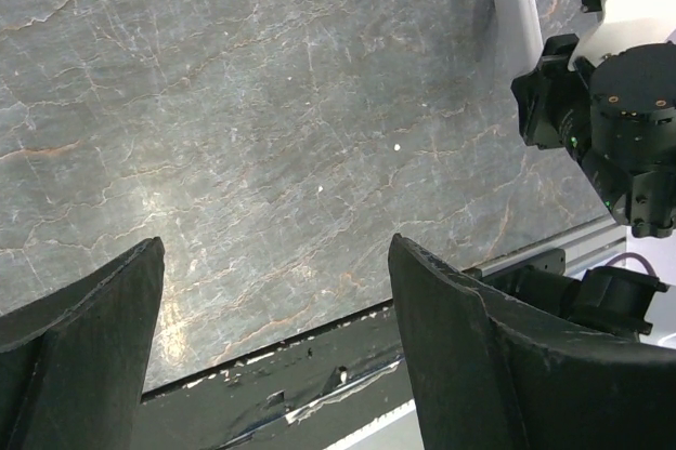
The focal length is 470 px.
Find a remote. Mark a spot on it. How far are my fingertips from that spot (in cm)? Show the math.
Where the fingertips would meet: at (276, 252), depth ~ 14.9 cm
Remote: at (520, 20), depth ~ 47.0 cm
Ahead = object depth - fingertip depth = 47.0 - 14.9 = 32.1 cm
Right of the fingertips ~ 24.3 cm
Down from the fingertips ~ -19.3 cm
Straight-line distance = sqrt(ahead**2 + right**2 + down**2) = sqrt(32.1**2 + 24.3**2 + (-19.3)**2) = 44.6 cm
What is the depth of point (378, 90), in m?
0.428
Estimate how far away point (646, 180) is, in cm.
28.9
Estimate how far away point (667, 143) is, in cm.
26.5
